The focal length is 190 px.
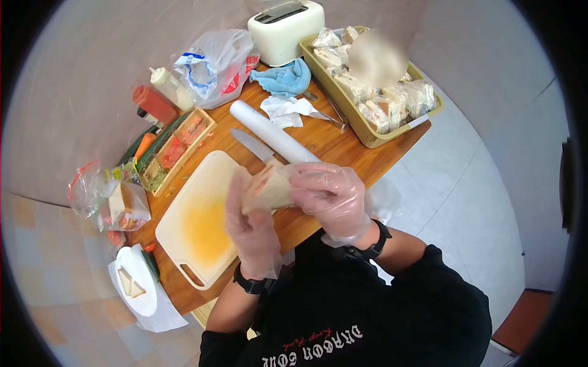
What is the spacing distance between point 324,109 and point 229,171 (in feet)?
0.96

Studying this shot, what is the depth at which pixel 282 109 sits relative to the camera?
396mm

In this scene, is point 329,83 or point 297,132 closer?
point 329,83

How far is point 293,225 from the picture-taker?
16.47 inches

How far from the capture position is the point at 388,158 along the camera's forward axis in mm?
415

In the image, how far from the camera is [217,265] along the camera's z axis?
0.42m

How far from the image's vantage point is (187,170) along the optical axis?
1.590 feet

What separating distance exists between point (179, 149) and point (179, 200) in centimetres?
14.3

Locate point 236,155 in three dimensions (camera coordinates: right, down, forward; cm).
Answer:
(-12.9, -7.6, 46.8)

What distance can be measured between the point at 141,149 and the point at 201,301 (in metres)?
0.53

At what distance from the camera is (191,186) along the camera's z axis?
0.46 metres

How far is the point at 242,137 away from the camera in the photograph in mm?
474

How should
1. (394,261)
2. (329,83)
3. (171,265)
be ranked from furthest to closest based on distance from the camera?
(171,265) > (329,83) > (394,261)

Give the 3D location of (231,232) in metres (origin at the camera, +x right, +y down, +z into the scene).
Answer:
(-0.074, 0.063, 0.240)

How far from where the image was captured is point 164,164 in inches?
17.45

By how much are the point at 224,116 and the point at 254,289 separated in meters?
0.45

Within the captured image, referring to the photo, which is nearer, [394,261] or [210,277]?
[394,261]

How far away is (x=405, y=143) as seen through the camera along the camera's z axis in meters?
0.41

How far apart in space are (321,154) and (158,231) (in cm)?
51.4

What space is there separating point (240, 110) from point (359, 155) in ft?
1.04

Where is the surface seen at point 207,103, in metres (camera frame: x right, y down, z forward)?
(-0.219, -0.226, 0.456)

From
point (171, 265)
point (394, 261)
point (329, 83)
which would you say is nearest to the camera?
point (394, 261)
